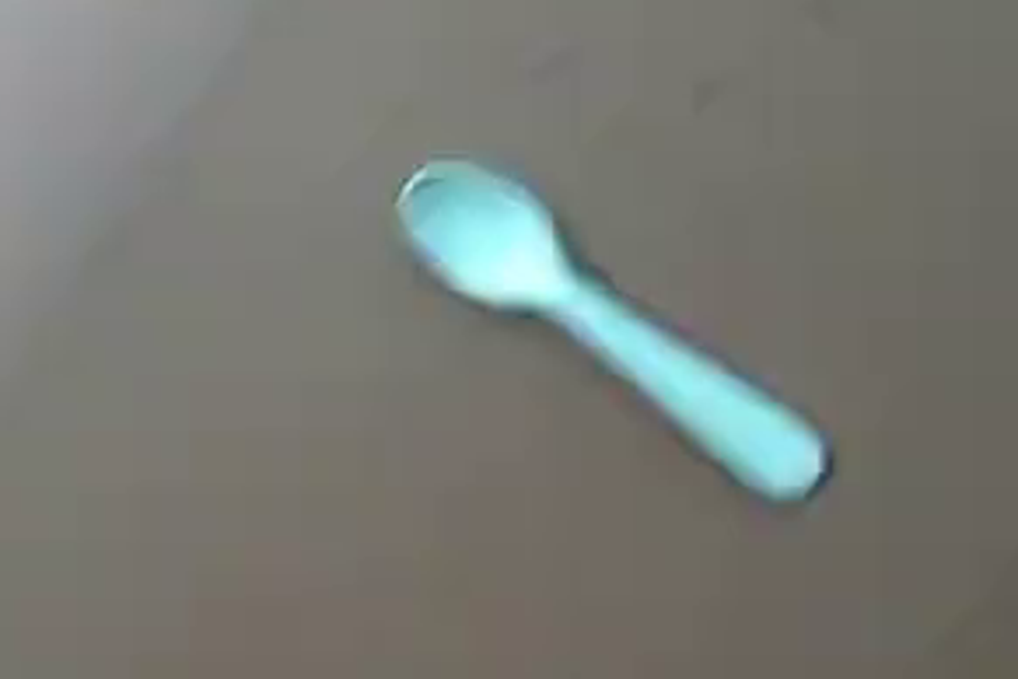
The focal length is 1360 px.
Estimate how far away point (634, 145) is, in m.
0.411
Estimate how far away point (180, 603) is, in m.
0.451
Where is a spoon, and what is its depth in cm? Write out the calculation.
Location: (606, 330)
Edges: (404, 182), (829, 465)
Apparent size = √((829 − 404)² + (465 − 182)²) = 511 px
Physical size ≈ 16.0 cm
Depth = focal length × physical size / apparent size = 1360 × 16.0 / 511 = 42.6 cm
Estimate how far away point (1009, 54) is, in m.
0.397
